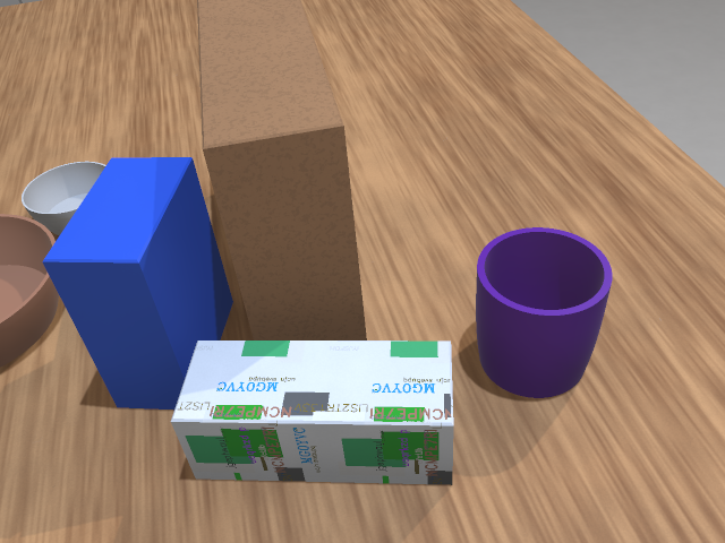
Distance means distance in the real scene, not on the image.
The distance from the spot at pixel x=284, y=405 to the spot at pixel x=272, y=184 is 8.0 centimeters.
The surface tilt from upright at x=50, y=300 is 20°.
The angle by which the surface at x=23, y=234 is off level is 74°.
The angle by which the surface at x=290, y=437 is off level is 90°.
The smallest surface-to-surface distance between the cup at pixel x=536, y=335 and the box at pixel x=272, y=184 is 4.8 centimeters.
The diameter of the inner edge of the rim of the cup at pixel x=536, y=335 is 4.6 centimeters.
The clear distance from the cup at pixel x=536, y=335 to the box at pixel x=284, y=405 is 1.9 centimeters.
